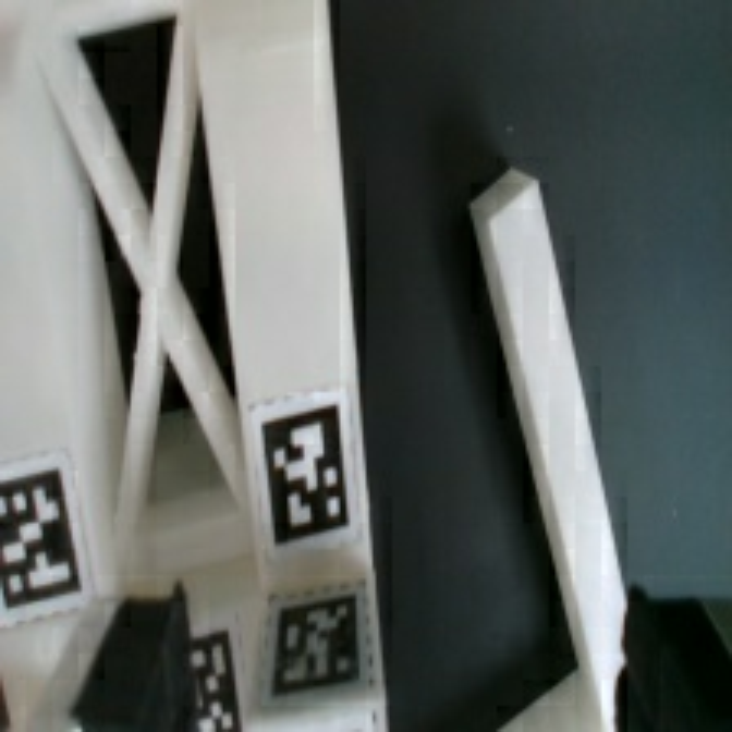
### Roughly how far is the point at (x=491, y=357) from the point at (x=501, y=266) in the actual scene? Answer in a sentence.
The real-world distance between the point at (x=491, y=357) and the point at (x=501, y=266) is approximately 4 cm.

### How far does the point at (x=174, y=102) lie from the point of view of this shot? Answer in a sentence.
Along the camera's viewing axis, the point at (x=174, y=102) is 13 cm out.

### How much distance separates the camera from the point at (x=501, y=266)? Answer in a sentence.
From where the picture was taken, the point at (x=501, y=266) is about 20 cm away.

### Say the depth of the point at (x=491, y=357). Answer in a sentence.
The point at (x=491, y=357) lies at roughly 24 cm from the camera.

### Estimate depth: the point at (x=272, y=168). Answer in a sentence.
The point at (x=272, y=168) has a depth from the camera of 12 cm.

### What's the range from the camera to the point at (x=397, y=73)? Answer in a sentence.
The distance from the camera to the point at (x=397, y=73) is 22 cm.

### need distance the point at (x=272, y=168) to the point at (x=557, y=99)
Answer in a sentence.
In the real scene, the point at (x=272, y=168) and the point at (x=557, y=99) are separated by 15 cm, point to point.

